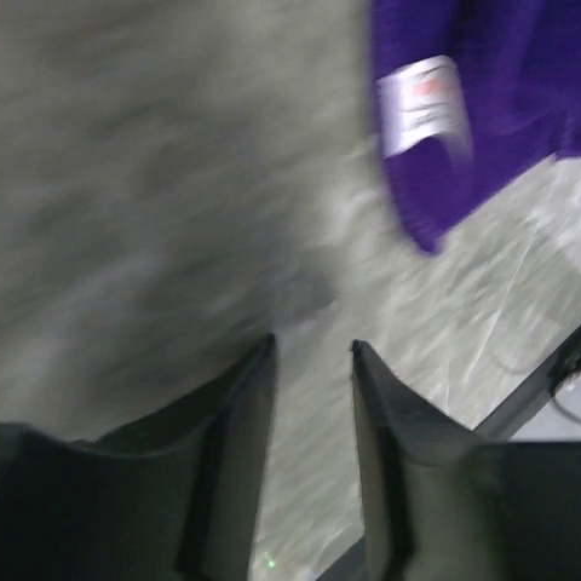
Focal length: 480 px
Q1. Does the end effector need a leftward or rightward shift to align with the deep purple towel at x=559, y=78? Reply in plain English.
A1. With the gripper as reference, the deep purple towel at x=559, y=78 sits to the right.

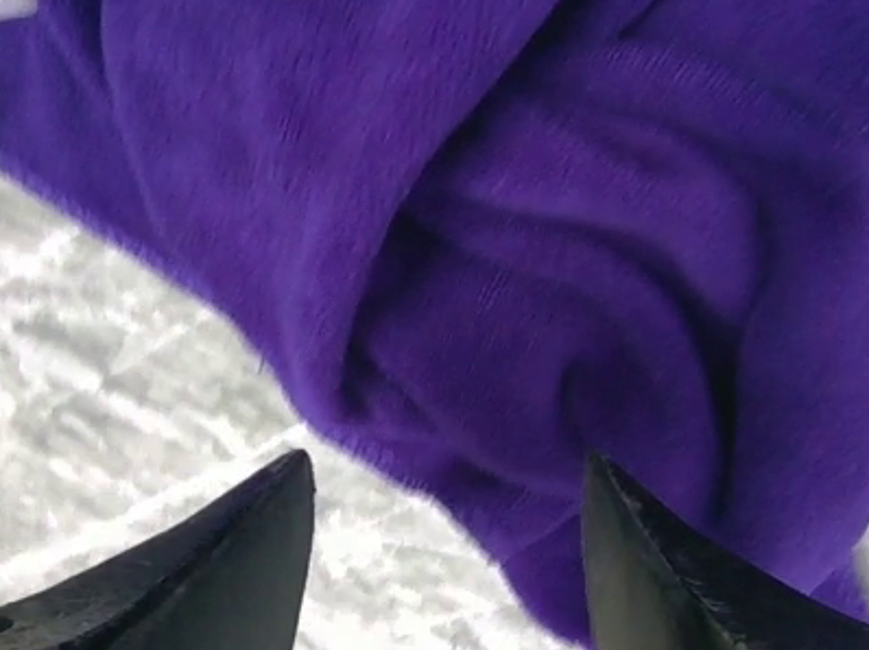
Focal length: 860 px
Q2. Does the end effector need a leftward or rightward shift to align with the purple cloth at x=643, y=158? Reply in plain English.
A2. With the gripper as reference, the purple cloth at x=643, y=158 sits to the right.

